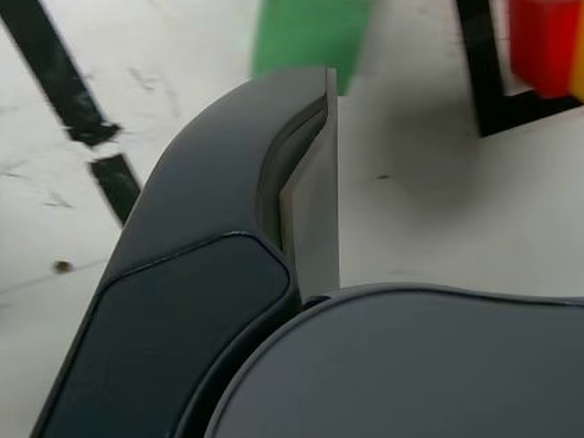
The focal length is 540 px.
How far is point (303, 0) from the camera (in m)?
0.208
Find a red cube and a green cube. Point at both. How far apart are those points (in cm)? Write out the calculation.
Red cube: at (545, 7), depth ≈ 21.9 cm
Green cube: at (313, 15), depth ≈ 21.0 cm
Offset across the image ≈ 9.4 cm
Depth offset = 21.9 - 21.0 = 0.9 cm
Straight-line distance = √(offset across the image² + depth offset²) = √(9.4² + 0.9²) = 9.4 cm
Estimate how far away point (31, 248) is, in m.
0.283
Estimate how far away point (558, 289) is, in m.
0.338
